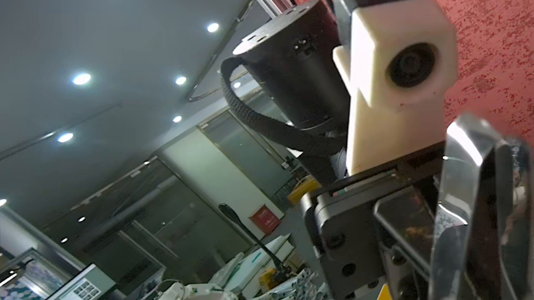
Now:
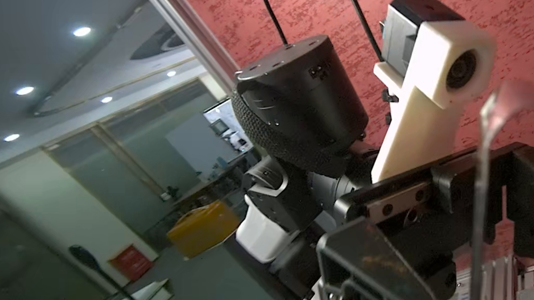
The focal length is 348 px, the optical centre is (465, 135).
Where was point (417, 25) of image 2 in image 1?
moved
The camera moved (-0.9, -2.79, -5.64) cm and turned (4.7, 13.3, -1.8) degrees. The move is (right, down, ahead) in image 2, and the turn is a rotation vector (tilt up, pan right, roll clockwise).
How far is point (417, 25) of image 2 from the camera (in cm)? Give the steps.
Match in image 1: it moved, so can't triangulate
Estimated depth ≈ 14.9 cm
